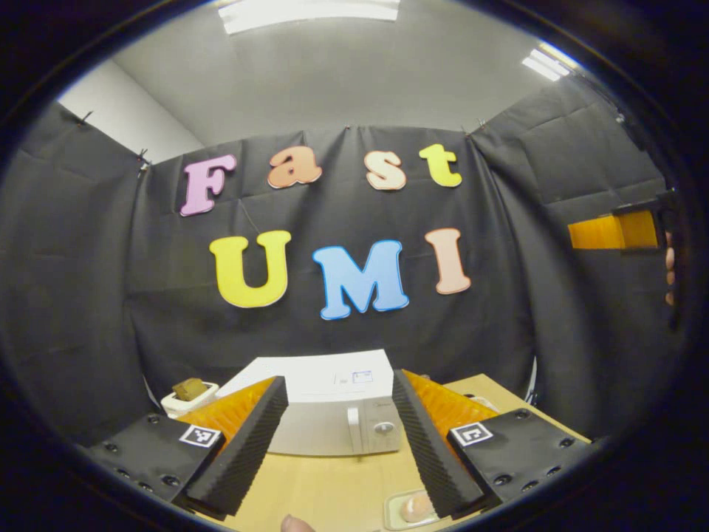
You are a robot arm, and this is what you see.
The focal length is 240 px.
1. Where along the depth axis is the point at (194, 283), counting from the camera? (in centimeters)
Approx. 83.4 cm
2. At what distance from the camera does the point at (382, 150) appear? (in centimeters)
Approx. 107.7 cm
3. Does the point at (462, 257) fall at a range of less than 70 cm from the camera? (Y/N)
N
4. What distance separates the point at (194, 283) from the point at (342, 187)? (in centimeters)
Approx. 81.6 cm
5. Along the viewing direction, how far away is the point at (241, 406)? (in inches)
Approx. 3.7 in
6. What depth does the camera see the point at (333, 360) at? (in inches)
Approx. 26.3 in
